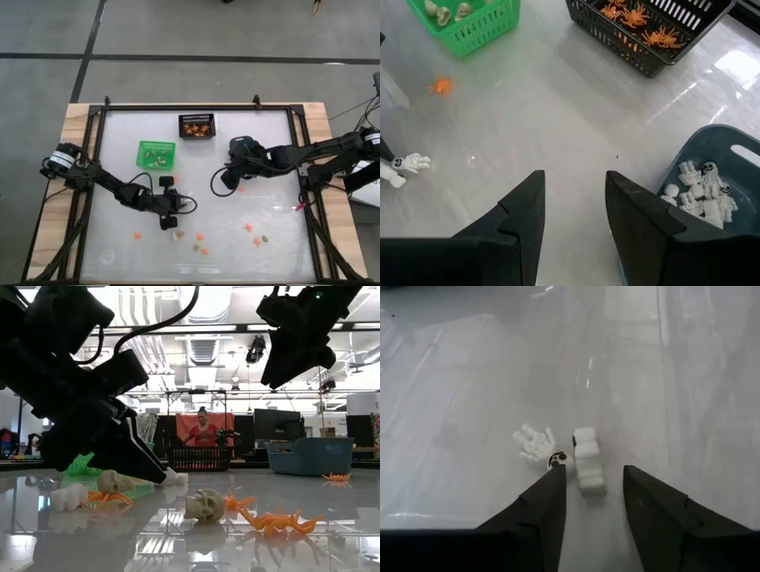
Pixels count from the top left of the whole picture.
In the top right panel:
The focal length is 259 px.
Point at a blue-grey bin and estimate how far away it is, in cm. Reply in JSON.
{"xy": [748, 185], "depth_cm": 22.6}
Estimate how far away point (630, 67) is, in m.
0.302
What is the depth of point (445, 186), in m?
0.259
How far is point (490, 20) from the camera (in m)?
0.285
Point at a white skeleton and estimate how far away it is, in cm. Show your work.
Pixel: (400, 165)
Edge pixels: (394, 158), (430, 166)
Size in pixels = √((430 - 394)² + (166 - 158)²) = 37 px
Actual size ≈ 3.5 cm
Distance from the camera = focal length × actual size / size in pixels = 259 × 3.5 / 37 = 24.5 cm
